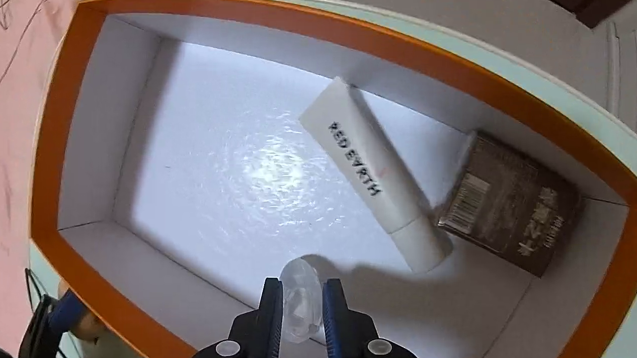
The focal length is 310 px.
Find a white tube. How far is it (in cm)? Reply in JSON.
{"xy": [363, 154], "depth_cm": 13.0}
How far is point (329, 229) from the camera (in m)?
0.149
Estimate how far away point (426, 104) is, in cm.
11.3
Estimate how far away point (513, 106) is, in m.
0.072
